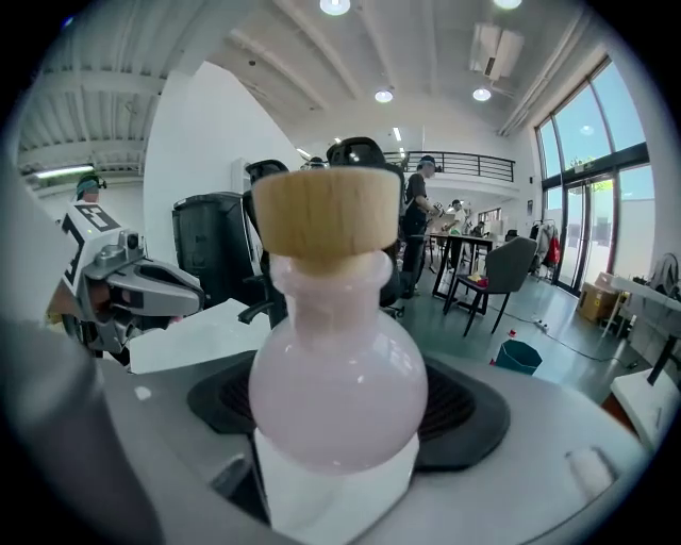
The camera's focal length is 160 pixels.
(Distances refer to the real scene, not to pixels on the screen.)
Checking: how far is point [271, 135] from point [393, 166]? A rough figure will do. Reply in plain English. About 340 centimeters apart.
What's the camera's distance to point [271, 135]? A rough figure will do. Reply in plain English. 247 centimeters or so.
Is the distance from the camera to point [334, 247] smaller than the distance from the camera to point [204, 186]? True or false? True
